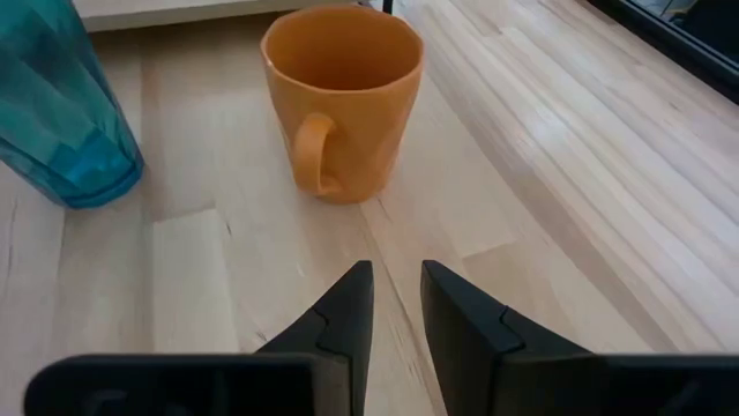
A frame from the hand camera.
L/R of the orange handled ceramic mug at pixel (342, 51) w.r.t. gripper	Left.
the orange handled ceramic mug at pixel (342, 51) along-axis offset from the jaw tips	16 cm.
